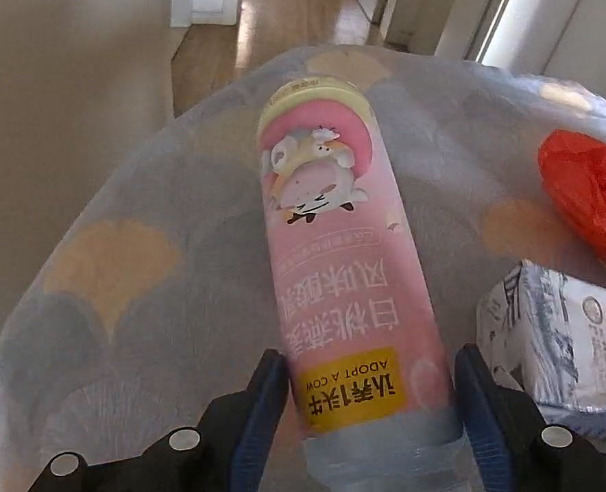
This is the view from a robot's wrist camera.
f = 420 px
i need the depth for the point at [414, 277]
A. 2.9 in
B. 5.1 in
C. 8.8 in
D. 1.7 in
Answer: B
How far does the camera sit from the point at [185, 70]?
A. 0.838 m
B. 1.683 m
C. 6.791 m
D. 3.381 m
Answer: B
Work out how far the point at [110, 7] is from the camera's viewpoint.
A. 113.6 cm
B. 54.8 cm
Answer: B
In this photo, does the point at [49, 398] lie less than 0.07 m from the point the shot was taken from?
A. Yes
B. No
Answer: B
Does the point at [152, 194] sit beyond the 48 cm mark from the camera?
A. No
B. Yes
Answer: A
